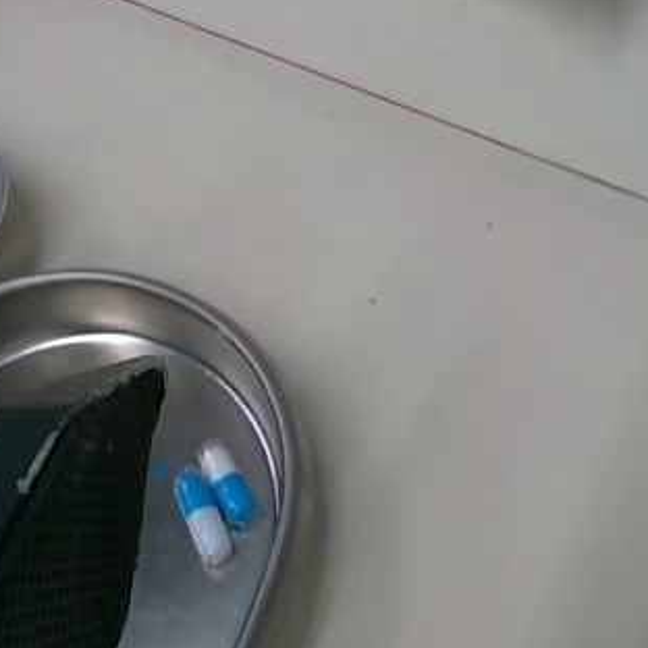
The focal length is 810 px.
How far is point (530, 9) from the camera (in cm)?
32.3
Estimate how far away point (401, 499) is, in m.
0.185
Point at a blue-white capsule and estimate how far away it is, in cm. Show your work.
Pixel: (235, 499)
Edges: (206, 442), (247, 524)
Size in the image = sqrt((247 - 206)^2 + (524 - 442)^2) = 92 px
Actual size: about 2.2 cm
Distance = focal length * actual size / size in the image = 810 * 2.2 / 92 = 19.4 cm
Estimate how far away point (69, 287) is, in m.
0.204
